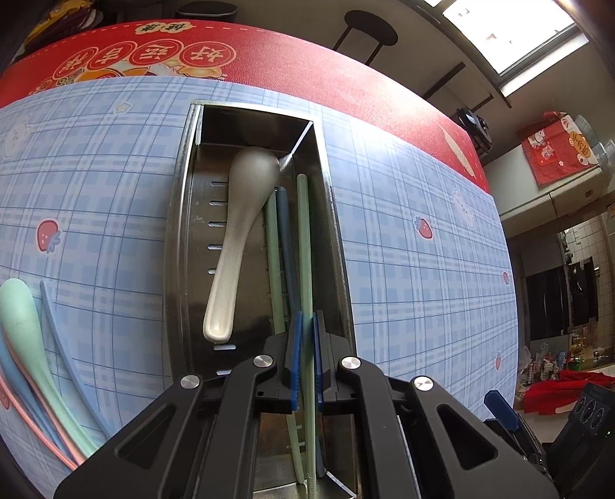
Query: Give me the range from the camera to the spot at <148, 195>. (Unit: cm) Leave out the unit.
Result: 13.4
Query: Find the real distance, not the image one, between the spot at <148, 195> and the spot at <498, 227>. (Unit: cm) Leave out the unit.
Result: 55.1
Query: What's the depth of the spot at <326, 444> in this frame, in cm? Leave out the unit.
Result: 13.0
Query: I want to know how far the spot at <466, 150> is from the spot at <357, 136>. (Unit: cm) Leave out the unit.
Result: 35.9
